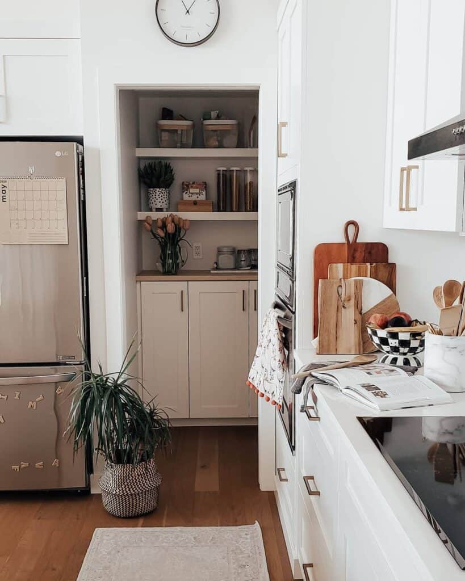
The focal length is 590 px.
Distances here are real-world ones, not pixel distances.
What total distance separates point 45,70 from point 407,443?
244 cm

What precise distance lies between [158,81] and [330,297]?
1.37 meters

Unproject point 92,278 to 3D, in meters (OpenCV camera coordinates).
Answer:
(-0.68, -0.06, 2.87)

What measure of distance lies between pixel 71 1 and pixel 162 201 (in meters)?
1.33

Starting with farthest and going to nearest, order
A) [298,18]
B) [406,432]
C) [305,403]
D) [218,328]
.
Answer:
[218,328]
[298,18]
[305,403]
[406,432]

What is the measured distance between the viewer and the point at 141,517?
9.09 feet

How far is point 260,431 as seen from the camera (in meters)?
3.01

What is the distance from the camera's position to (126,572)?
236 centimetres

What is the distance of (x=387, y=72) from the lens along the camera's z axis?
2111 mm

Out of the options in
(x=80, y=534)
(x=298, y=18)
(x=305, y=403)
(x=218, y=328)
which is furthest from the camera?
(x=218, y=328)

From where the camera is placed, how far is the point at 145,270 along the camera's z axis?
156 inches

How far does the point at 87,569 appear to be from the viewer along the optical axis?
2367 millimetres

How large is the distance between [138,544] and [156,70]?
6.94ft

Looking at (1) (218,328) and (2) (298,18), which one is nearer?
(2) (298,18)

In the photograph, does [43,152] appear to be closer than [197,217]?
Yes

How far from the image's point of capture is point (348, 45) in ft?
6.89

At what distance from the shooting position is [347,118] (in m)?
2.14

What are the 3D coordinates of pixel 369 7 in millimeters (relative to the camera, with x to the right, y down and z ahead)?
(485, -1002, 2094)

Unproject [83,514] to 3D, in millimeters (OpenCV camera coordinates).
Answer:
(-704, 1060, 2799)

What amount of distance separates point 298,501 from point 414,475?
1.19 m

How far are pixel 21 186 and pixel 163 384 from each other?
1598mm

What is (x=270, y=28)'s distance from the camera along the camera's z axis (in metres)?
2.72

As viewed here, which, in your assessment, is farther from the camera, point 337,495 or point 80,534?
point 80,534
